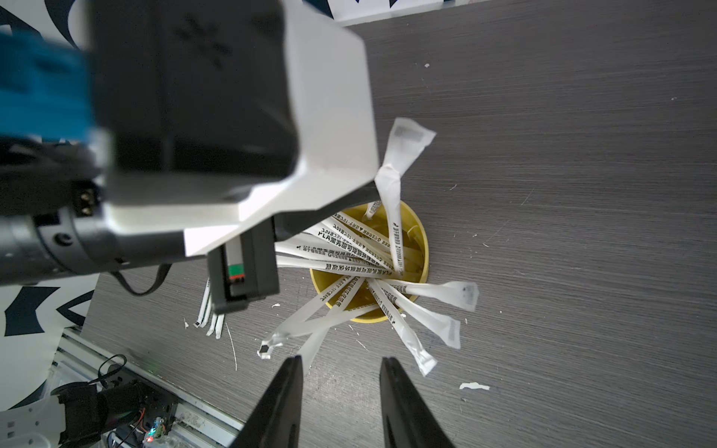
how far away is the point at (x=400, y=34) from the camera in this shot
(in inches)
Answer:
Depth: 18.0 in.
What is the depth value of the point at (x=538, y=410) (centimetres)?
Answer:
About 28.4 cm.
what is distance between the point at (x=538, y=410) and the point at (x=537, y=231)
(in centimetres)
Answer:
19.4 cm or so.
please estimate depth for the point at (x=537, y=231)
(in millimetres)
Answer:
Roughly 320 mm.
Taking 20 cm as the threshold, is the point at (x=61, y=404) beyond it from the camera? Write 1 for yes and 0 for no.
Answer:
1
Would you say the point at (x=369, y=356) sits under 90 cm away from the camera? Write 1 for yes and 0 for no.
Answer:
1
